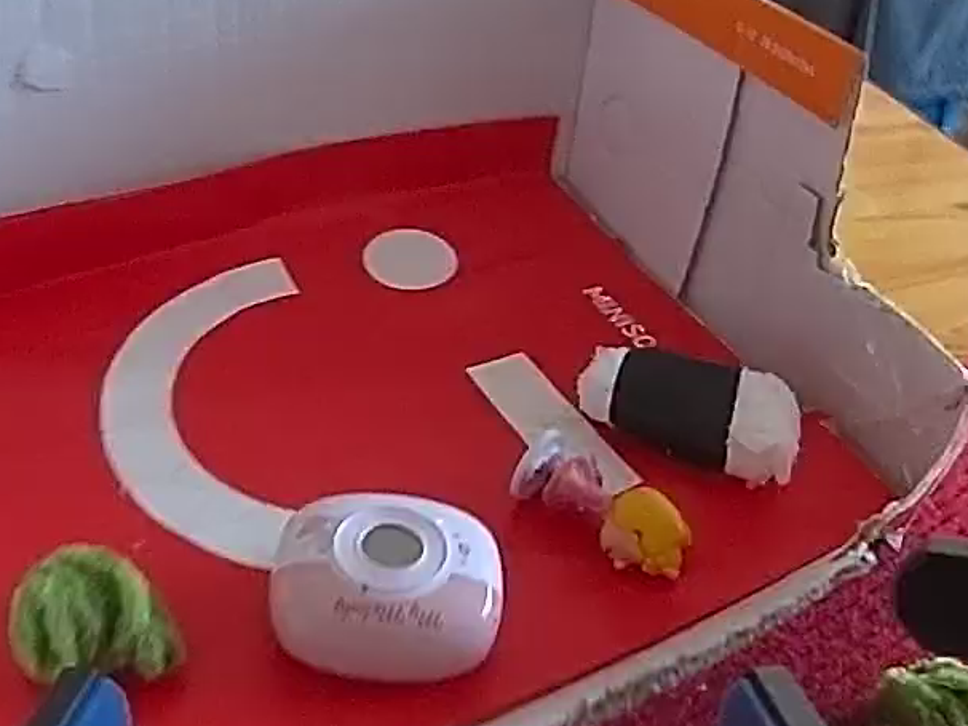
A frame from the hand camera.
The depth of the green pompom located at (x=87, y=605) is 20.5 cm.
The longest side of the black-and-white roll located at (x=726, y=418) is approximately 6.7 cm.
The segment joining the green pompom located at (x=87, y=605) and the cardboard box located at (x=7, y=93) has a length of 17.0 cm.
